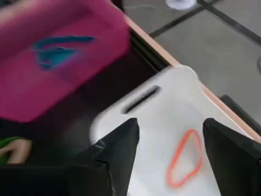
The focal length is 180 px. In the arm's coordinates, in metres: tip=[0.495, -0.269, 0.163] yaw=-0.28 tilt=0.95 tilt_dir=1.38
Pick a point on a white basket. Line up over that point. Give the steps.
White basket: pixel (147, 116)
Where the gripper would land: (177, 171)
Gap right in the image ≈ -0.037 m
Gap up in the image ≈ 0.066 m
Image right, in the arm's axes = (cos(yaw), sin(yaw)) = (cos(-0.28), sin(-0.28)) = (0.961, -0.276)
Image up, in the arm's axes = (-sin(yaw), cos(yaw)) = (0.276, 0.961)
Move = gap right · image right + gap up · image up = -0.037 · (0.961, -0.276) + 0.066 · (0.276, 0.961) = (-0.017, 0.074) m
Target = tip + move = (0.495, -0.269) + (-0.017, 0.074) = (0.478, -0.195) m
Length of the move = √((-0.017)² + 0.074²) = 0.076 m
Lined up before the move (within 0.02 m)? 0.076 ≥ 0.02, so no
